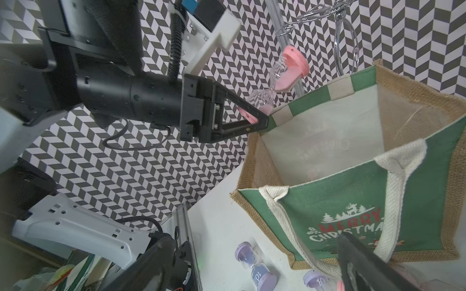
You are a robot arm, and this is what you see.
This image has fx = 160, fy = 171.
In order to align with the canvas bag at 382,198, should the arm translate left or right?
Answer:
Pretty sure it's right.
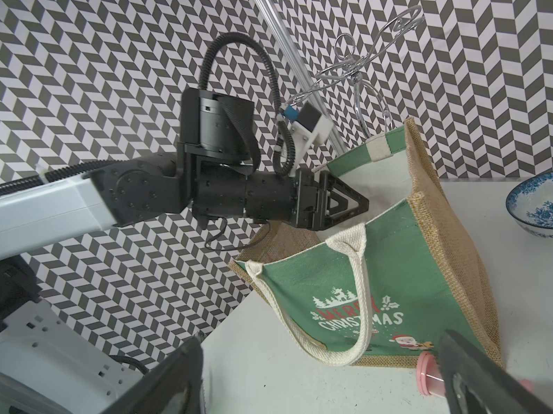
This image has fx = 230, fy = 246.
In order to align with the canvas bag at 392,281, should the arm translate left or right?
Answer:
Pretty sure it's right.
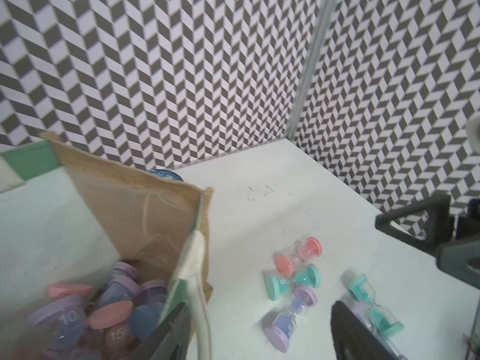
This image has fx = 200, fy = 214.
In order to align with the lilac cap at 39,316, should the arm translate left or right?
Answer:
Pretty sure it's left.
